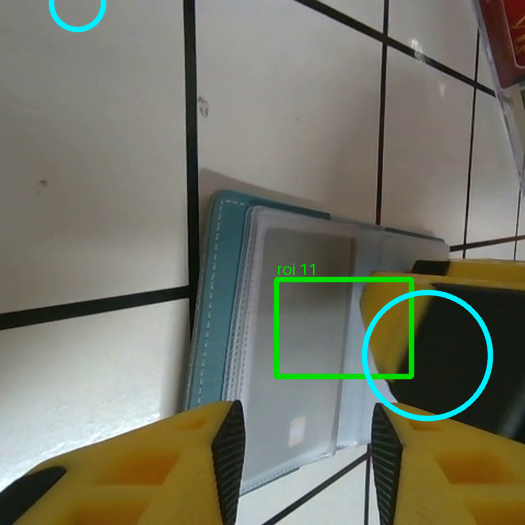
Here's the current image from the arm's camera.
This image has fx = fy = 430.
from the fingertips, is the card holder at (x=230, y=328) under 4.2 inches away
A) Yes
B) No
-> A
